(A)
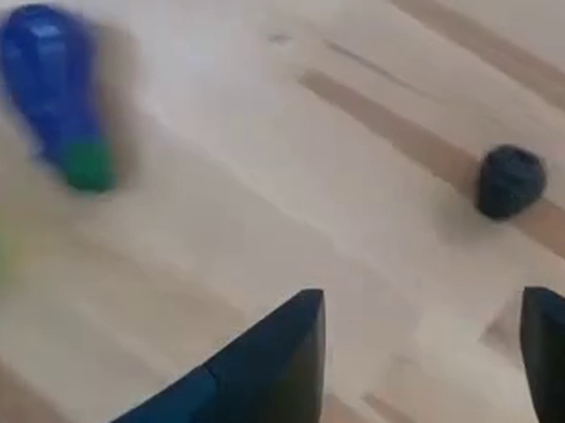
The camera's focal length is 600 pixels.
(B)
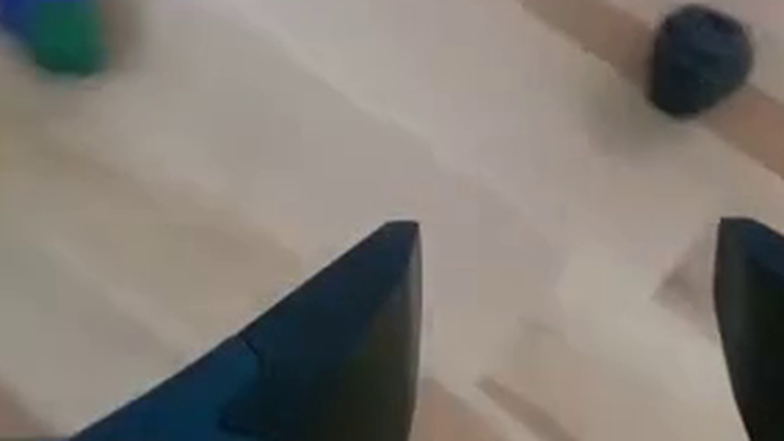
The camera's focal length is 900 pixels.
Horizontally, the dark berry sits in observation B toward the right.
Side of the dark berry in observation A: right.
